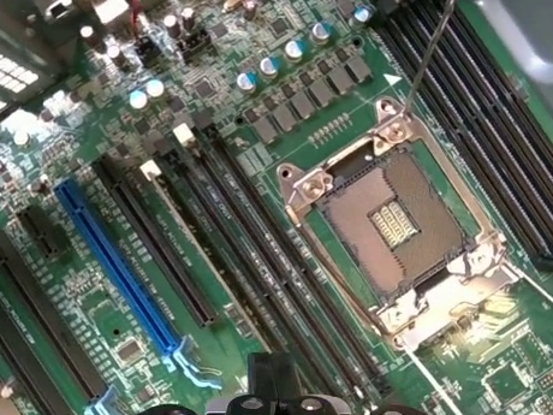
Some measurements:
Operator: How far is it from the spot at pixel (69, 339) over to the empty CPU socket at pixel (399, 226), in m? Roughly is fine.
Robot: 0.16 m
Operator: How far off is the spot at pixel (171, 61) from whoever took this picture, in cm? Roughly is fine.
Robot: 22 cm
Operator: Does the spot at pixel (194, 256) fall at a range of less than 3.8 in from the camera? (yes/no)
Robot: No
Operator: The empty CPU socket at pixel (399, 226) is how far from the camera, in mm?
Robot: 228 mm
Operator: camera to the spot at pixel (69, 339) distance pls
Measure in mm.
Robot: 212 mm
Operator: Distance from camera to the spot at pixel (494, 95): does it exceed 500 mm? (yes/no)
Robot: No
